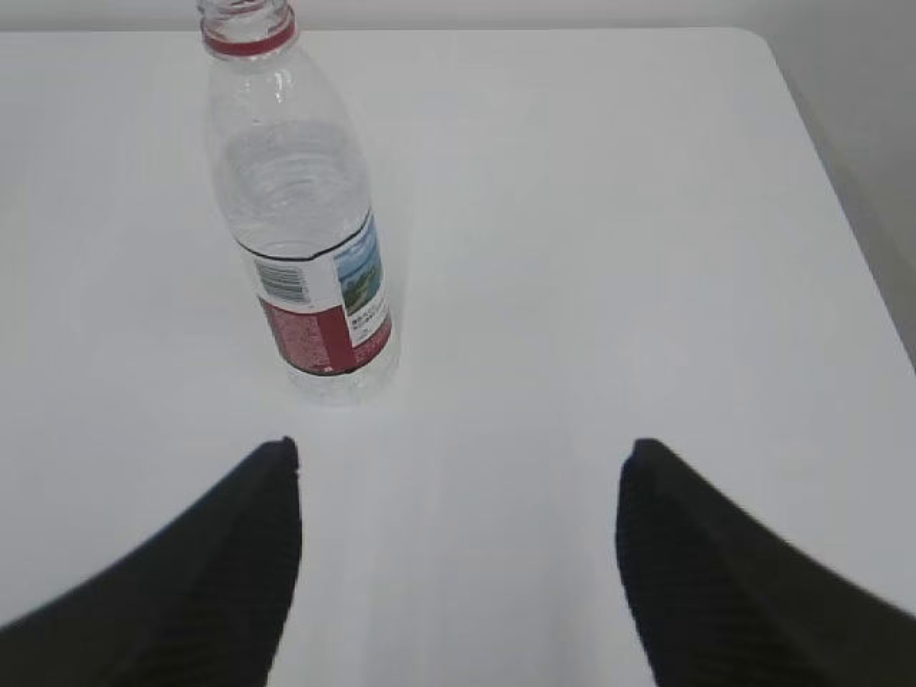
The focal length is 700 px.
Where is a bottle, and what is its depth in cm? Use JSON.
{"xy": [288, 168], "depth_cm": 26.6}
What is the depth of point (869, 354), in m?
0.400
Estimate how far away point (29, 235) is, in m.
0.468
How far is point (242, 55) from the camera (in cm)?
23.5
